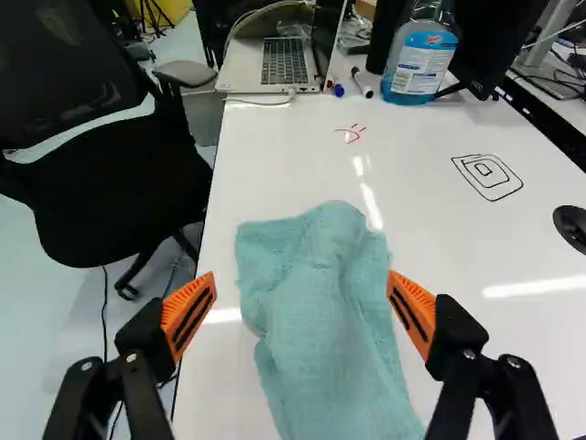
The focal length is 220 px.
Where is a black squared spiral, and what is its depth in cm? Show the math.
Location: (487, 177)
Opposite edges: (469, 155), (508, 194)
Size in the image = √((508 - 469)² + (194 - 155)²) = 55 px
Real size ≈ 8.8 cm
Depth = focal length · real size / size in the image = 220 · 8.8 / 55 = 35.2 cm
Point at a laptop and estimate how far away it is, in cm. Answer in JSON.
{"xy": [274, 63], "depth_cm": 52.4}
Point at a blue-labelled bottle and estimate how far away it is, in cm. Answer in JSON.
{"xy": [419, 56], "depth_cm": 37.7}
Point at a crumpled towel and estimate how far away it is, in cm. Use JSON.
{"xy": [320, 302], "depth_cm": 17.3}
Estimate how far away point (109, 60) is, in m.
0.65
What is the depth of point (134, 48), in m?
2.31
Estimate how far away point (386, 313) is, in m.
0.22
